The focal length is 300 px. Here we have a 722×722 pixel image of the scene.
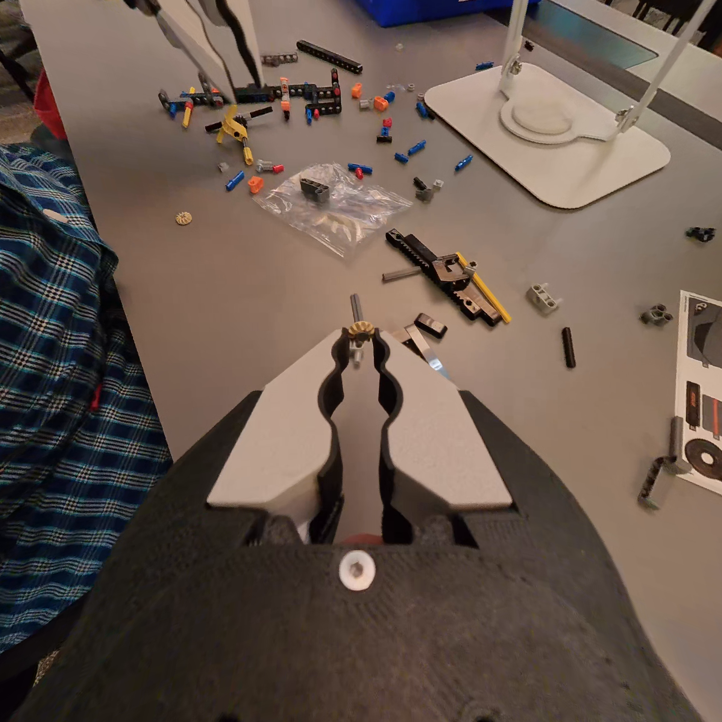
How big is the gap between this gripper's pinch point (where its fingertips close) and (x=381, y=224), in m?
0.153

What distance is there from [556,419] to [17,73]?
7.428ft

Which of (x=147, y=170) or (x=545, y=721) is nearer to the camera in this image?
(x=545, y=721)

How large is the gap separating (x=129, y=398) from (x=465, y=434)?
9.77 inches

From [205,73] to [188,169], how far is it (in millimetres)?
78

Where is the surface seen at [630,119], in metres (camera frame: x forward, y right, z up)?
(0.285, 0.254, 0.227)

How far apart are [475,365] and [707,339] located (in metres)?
0.172

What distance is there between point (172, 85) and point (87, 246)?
30.4cm

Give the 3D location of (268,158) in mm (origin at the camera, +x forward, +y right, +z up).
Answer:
(301, -92, 202)

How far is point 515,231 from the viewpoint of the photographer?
263mm

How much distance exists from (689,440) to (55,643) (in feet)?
1.699

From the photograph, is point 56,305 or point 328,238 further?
point 328,238

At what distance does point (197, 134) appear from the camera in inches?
12.43

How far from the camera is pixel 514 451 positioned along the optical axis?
7.5cm

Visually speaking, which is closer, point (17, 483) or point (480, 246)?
point (17, 483)

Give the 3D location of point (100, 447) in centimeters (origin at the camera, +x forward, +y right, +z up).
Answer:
(20.9, -18.0, -6.0)

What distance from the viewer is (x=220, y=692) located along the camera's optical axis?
38mm

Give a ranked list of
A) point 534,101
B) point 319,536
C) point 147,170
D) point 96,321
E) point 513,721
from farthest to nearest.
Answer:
point 534,101 > point 147,170 > point 96,321 > point 319,536 > point 513,721

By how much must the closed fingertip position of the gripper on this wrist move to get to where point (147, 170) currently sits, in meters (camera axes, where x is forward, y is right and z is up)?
(0.138, -0.205, 0.168)

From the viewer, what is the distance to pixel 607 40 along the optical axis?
413mm

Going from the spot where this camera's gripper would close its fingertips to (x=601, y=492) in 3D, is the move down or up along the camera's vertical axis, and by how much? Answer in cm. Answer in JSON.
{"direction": "down", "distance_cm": 9.1}

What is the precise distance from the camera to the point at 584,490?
6.91 inches

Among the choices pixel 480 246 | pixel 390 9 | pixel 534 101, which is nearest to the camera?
pixel 480 246

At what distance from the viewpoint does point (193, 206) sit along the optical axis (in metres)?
0.272

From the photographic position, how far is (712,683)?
0.460 ft

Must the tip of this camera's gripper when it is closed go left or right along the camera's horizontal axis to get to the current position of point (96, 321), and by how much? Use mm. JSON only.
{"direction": "left", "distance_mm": 177}

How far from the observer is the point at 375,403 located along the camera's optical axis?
19.7 centimetres
